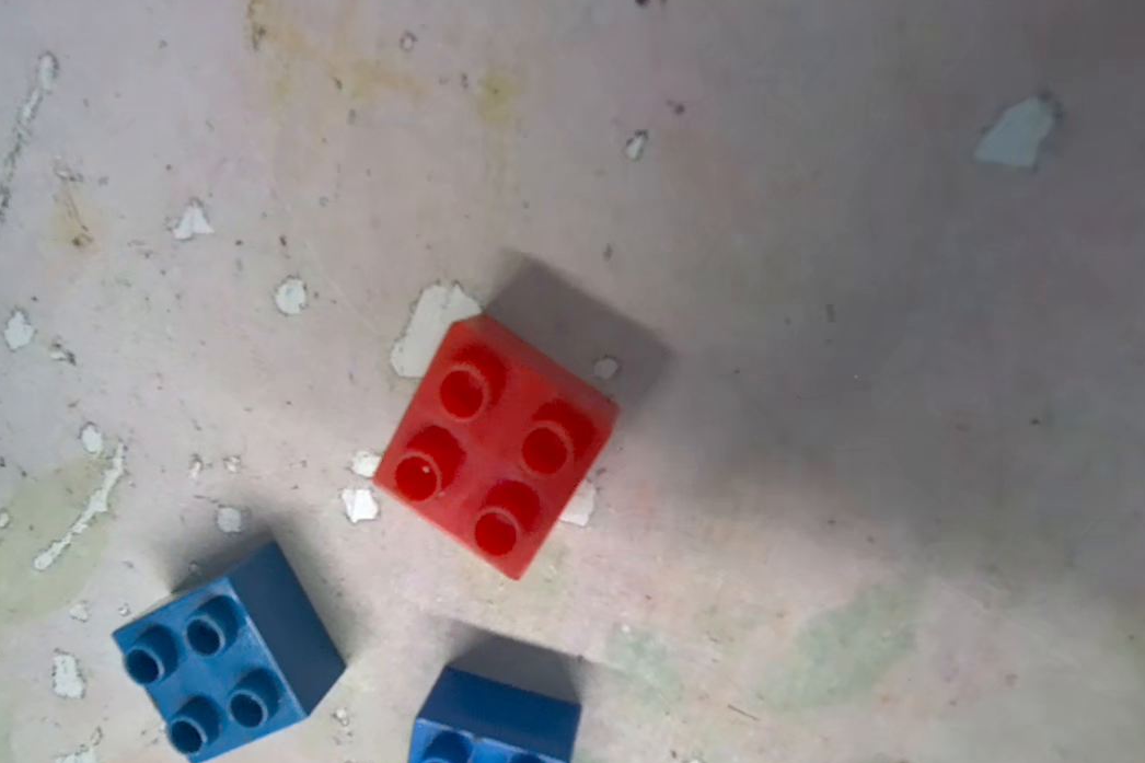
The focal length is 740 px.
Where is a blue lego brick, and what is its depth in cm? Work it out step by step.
Position in the image: (232, 655)
Edges: (193, 590), (273, 731)
Apparent size = sqrt((273 - 193)**2 + (731 - 590)**2) = 162 px
True size ~ 3.1 cm
Distance = focal length * true size / apparent size = 740 * 3.1 / 162 = 14.2 cm
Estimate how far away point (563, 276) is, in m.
0.137
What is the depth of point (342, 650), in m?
0.167
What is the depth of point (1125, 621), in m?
0.135
